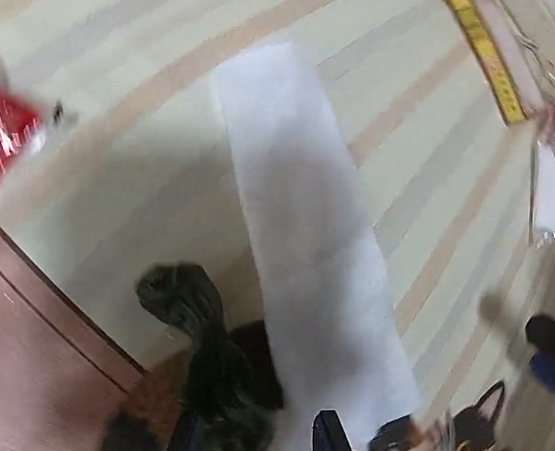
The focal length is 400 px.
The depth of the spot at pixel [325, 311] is 18.3 centimeters.
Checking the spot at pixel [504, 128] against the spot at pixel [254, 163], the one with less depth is the spot at pixel [254, 163].
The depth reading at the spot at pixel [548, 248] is 31.7 centimeters.
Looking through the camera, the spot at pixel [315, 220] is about 18.9 centimeters away.
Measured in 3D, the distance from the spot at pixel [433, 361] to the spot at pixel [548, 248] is 19.7 centimeters.
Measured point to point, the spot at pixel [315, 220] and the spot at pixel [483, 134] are 18.3 centimeters apart.
